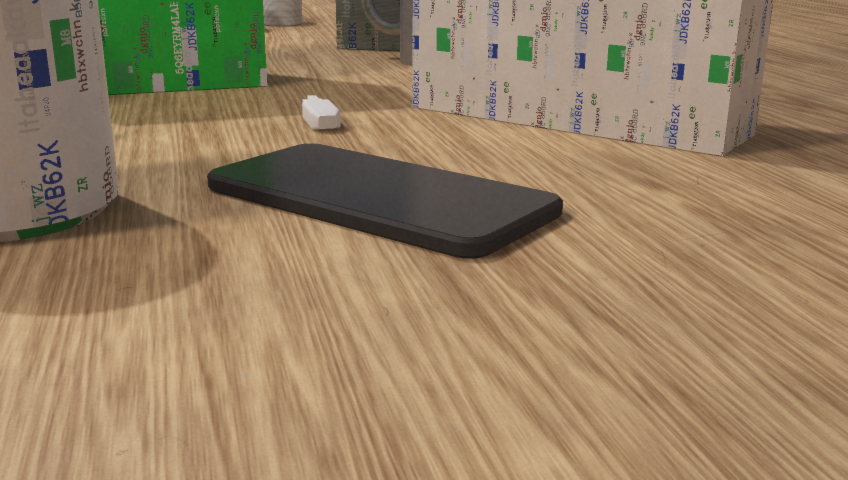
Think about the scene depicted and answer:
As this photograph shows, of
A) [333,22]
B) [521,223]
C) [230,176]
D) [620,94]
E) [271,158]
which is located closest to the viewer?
[521,223]

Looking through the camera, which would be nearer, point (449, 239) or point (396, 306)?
point (396, 306)

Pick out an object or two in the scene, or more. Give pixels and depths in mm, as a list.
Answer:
- phone (390,198): 383 mm

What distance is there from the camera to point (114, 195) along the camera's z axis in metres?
0.388

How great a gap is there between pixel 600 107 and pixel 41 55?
29.3cm

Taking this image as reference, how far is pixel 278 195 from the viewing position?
390 mm

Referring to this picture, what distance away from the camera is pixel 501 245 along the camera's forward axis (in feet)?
1.145

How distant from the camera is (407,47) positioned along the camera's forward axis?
0.728 meters

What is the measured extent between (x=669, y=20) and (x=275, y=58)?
1.242ft

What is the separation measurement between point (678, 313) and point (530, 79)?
0.260 meters

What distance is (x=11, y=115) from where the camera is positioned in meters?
0.337

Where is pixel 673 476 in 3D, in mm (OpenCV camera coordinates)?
(58, 55, 214)

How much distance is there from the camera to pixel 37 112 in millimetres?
342

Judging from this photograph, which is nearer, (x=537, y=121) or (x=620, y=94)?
(x=620, y=94)

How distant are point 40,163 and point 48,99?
24mm

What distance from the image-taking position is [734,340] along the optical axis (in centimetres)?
28.0

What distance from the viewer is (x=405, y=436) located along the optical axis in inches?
9.03

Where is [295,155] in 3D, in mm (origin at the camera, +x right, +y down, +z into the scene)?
(-62, -41, 445)
